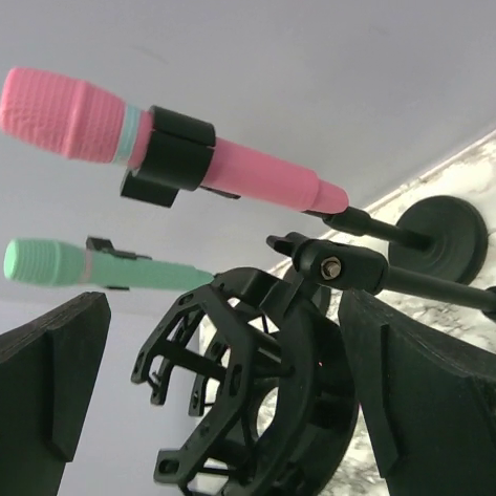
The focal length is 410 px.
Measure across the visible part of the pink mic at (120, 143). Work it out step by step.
Actual size ≈ 22.6 cm
Opposite edges: (0, 103), (329, 214)
Size in pixels = √((329 - 0)² + (214 - 103)²) = 347 px
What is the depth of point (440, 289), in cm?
20.6
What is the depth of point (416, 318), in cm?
44.0
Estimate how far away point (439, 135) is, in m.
0.426
